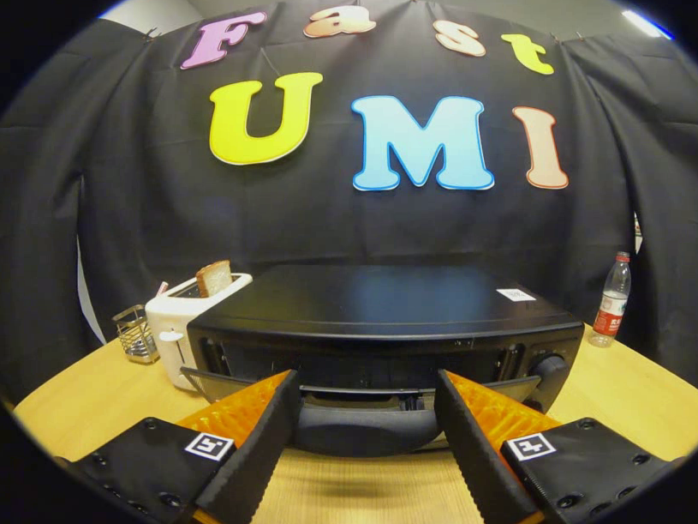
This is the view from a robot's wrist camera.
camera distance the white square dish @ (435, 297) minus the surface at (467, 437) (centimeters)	no white square dish visible
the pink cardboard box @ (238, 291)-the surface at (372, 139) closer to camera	no pink cardboard box in this image
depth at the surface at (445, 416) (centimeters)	11
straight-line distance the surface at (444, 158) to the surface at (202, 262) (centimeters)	68
